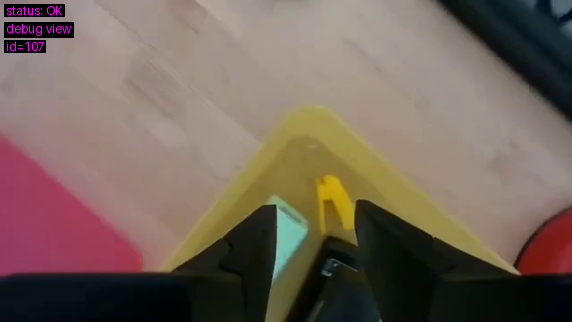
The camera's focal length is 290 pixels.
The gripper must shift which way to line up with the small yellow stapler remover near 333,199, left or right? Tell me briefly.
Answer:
Right, no doubt.
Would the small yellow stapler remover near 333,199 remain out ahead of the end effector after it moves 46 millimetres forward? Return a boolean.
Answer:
true
